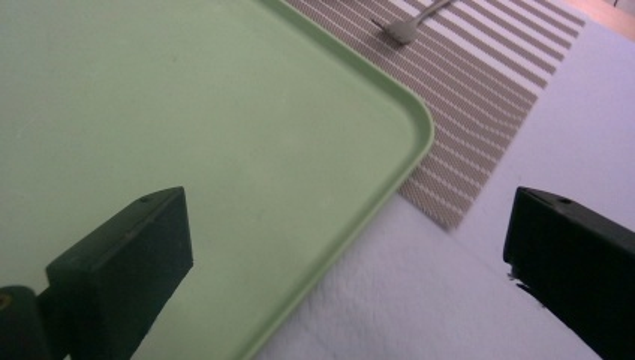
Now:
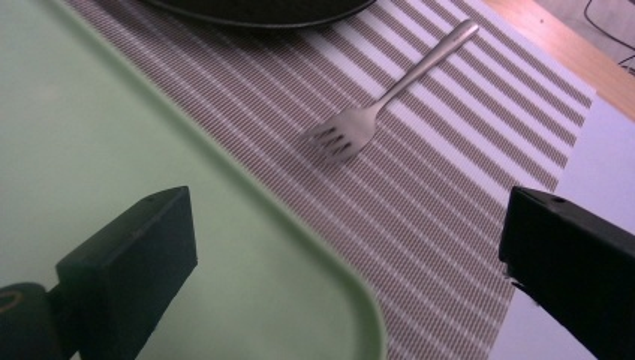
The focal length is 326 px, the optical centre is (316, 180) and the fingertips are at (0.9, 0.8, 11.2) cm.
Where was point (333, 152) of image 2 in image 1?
[389, 43]
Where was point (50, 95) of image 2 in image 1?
[222, 10]
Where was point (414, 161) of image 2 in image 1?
[445, 52]
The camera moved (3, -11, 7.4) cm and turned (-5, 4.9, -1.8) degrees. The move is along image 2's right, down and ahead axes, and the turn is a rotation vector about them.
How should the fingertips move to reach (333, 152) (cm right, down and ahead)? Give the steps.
In image 1: (389, 43)
Lens distortion: small
With the camera's turn undone = (389, 43) rotated by (5, -4.9, 1.8) degrees = (367, 13)
Disparity in y = 13 - 152 = -139 px
Pixels from centre = 13 - 180 = -167 px
Depth = (focal length * move down - pixels from centre * move ahead) / disparity = (326 * (-11) - (-167) * 7.4) / (-139) = (-3586 - (-1235.8)) / (-139) = -2350.2 / (-139) = 16.9 cm
Right of the camera = (x - centre x) * depth / focal length = (333 - 316) * 16.9 / 326 = 0.9 cm
Down from the camera = (y - centre y) * depth / focal length = (152 - 180) * 16.9 / 326 = -1.5 cm
Offset = (right, down, depth) - fingertips = (0.9, -1.5, 16.9) - (0.9, 0.8, 11.2) = (0.0, -2.3, 5.7) cm
Between the fingers? no
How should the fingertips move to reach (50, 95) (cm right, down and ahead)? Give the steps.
In image 1: (222, 10)
Lens distortion: small
With the camera's turn undone = (222, 10) rotated by (5, -4.9, 1.8) degrees = (191, -37)
Disparity in x = 191 - 50 = 141 px
Pixels from centre = 191 - 316 = -125 px
Depth = (focal length * move right - pixels from centre * move ahead) / disparity = (326 * 3 - (-125) * 7.4) / 141 = (978 - (-925)) / 141 = 1903 / 141 = 13.5 cm
Right of the camera = (x - centre x) * depth / focal length = (50 - 316) * 13.5 / 326 = -11.0 cm
Down from the camera = (y - centre y) * depth / focal length = (95 - 180) * 13.5 / 326 = -3.5 cm
Offset = (right, down, depth) - fingertips = (-11.0, -3.5, 13.5) - (0.9, 0.8, 11.2) = (-11.9, -4.3, 2.3) cm
Between the fingers? no
